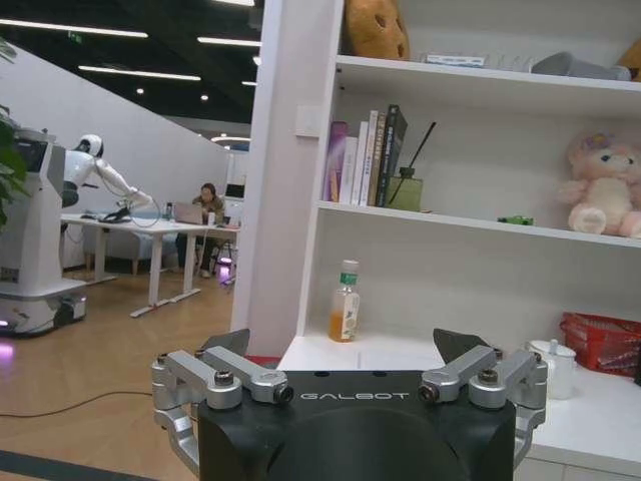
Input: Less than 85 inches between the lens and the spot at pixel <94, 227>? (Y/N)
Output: N
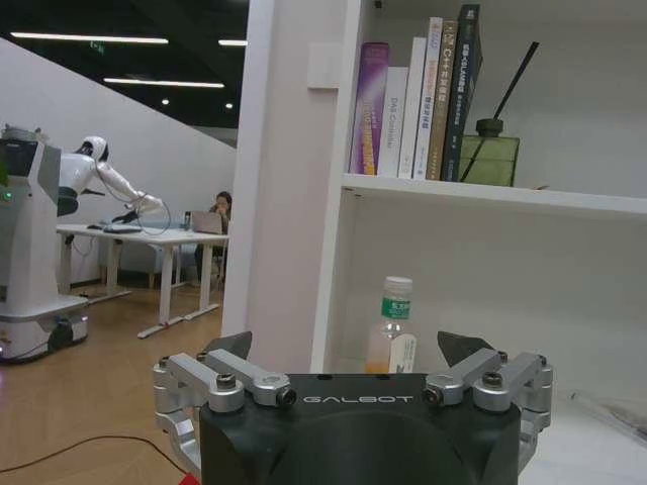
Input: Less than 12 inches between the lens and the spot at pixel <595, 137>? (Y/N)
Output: N
